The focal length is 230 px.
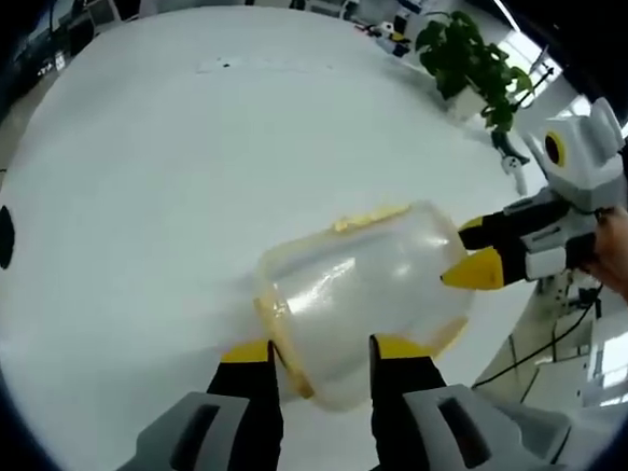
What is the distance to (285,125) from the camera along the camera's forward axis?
0.267 m

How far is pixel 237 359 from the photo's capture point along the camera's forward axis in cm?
8.3

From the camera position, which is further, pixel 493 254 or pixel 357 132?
pixel 357 132

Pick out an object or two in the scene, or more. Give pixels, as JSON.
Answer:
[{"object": "yellow latches", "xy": [370, 220]}, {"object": "clear container", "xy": [353, 295]}]

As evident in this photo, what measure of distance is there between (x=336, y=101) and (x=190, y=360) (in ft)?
1.267

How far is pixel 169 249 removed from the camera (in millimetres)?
171

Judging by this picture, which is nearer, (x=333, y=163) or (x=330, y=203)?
(x=330, y=203)

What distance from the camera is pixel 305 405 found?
15.5cm

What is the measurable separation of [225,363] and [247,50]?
1.625 feet

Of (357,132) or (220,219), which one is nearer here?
(220,219)

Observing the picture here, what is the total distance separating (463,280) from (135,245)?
26.8cm

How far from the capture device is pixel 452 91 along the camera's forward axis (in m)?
0.423

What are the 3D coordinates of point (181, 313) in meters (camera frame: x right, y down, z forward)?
(-0.108, 0.063, 0.156)

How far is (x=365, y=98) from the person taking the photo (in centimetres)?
35.8

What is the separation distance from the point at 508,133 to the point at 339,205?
79.9cm

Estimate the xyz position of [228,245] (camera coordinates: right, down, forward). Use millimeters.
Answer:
(-74, 9, 191)

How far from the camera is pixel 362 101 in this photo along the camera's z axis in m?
0.348

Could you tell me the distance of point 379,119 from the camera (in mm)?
341
